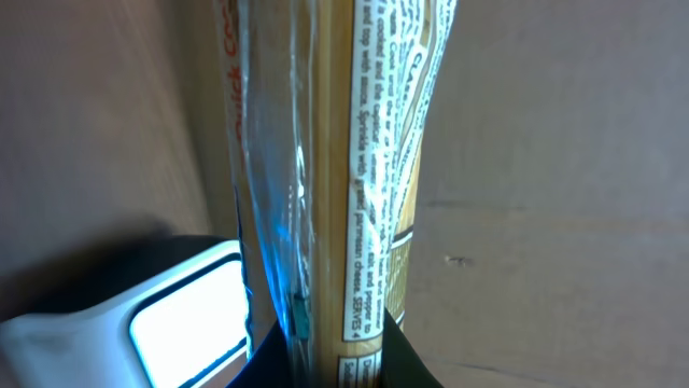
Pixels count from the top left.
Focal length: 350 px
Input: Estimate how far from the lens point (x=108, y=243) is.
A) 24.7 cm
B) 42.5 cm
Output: A) 24.7 cm
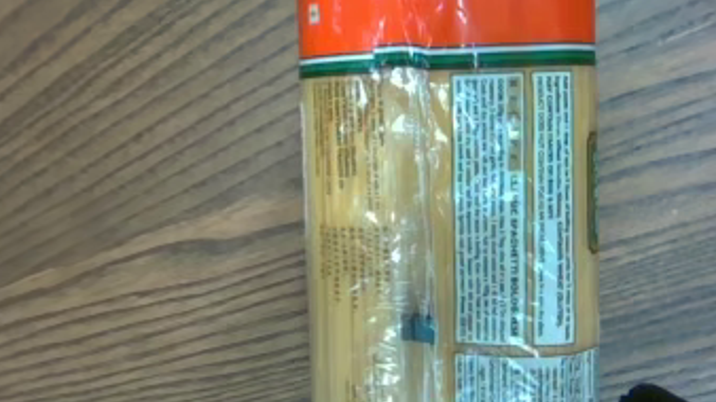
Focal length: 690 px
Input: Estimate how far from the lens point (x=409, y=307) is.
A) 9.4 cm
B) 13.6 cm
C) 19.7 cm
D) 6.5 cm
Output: C) 19.7 cm
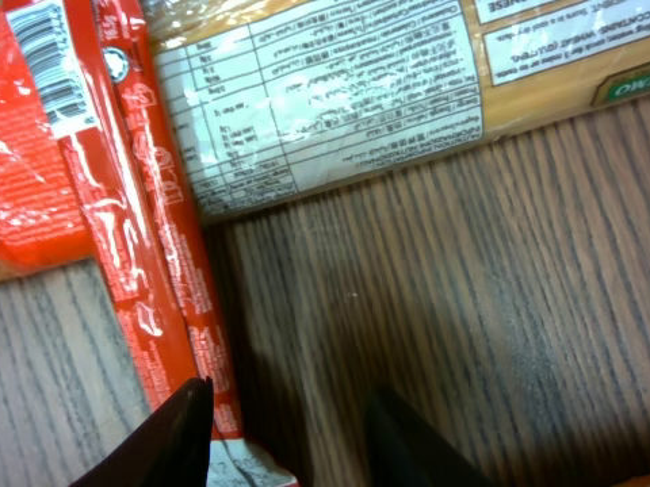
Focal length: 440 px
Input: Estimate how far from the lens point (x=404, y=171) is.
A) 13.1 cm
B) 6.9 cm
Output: A) 13.1 cm
